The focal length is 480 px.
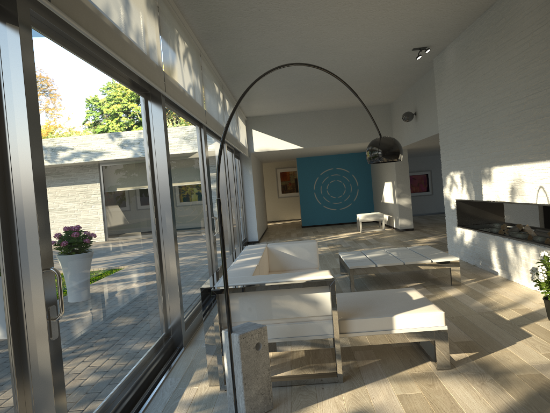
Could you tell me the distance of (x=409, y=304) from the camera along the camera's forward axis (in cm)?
327

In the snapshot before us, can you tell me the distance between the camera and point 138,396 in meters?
3.02

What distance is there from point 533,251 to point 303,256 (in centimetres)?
231

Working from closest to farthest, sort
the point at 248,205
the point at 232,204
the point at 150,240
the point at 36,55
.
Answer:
the point at 36,55, the point at 150,240, the point at 232,204, the point at 248,205

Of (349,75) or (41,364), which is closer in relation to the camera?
(41,364)

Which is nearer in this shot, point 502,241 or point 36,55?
point 36,55

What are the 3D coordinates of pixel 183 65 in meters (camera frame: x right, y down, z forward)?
(-0.90, -1.33, 4.70)

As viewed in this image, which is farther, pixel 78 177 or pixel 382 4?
pixel 382 4

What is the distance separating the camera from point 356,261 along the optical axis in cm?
570

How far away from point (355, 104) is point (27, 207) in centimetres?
969

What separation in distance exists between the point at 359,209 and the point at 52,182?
13161mm

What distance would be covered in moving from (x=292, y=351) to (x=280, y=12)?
335 cm

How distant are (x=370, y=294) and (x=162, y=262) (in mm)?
1678

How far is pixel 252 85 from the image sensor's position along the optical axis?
109 inches

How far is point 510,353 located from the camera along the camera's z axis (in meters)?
3.20

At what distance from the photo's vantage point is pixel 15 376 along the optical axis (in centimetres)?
197

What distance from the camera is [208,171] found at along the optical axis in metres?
5.76

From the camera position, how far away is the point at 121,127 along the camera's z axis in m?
3.24

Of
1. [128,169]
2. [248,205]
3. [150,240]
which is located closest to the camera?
[128,169]

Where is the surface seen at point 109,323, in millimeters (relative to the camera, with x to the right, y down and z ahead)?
(-960, 713, 2760)

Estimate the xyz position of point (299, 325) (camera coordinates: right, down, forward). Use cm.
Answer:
(16, 80, 305)

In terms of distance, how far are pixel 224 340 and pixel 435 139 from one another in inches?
301

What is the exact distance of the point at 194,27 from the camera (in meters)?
5.14
